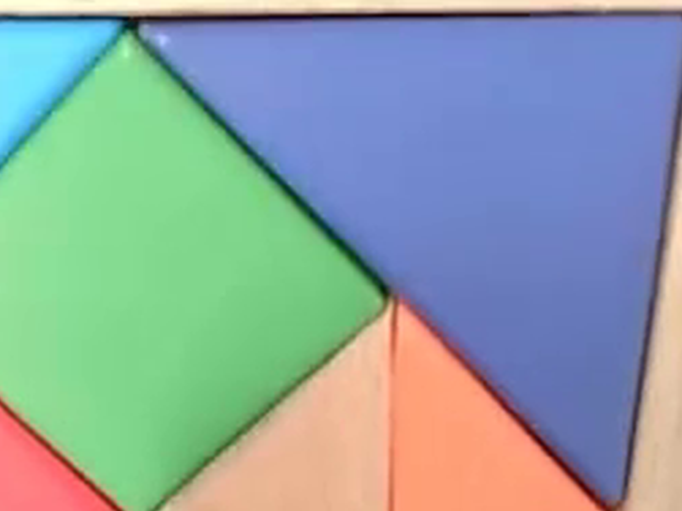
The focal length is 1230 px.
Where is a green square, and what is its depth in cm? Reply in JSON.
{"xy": [131, 286], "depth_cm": 12.5}
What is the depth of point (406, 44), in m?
0.12
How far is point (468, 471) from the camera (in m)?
0.13
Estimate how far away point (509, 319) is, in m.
0.12
